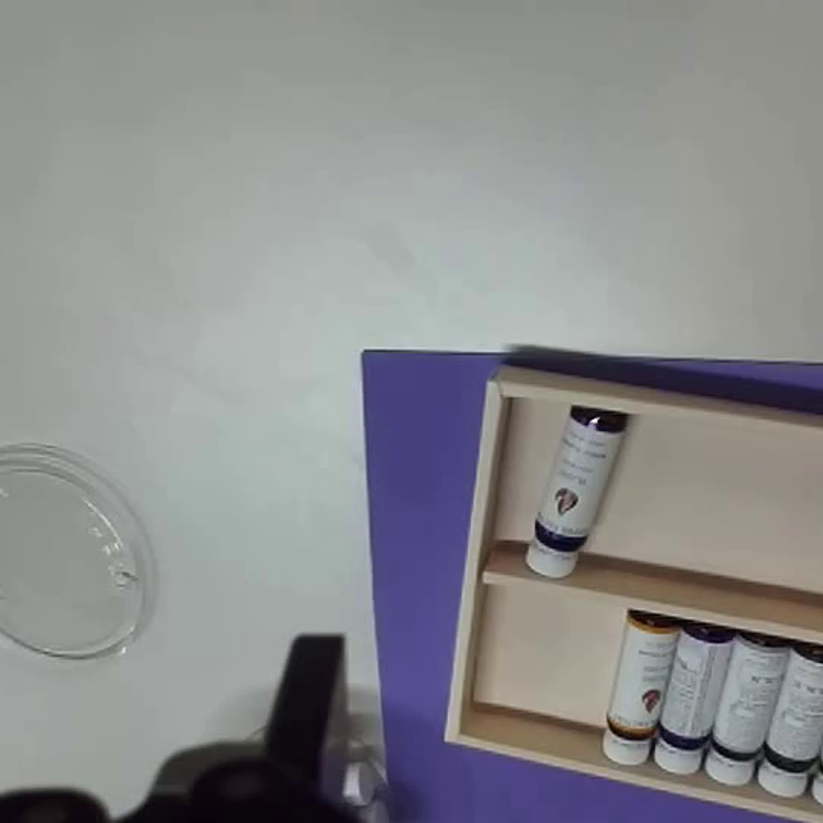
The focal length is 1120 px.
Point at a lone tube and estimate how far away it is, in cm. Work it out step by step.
Location: (576, 486)
Endpoints: (548, 576), (601, 410)
Apparent size = √((601 - 548)² + (576 - 410)²) = 174 px
Physical size ≈ 7.8 cm
Distance = focal length · physical size / apparent size = 1120 · 7.8 / 174 = 50.2 cm
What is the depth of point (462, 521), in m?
0.514
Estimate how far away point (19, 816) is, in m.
0.106
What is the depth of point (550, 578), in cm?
49.2
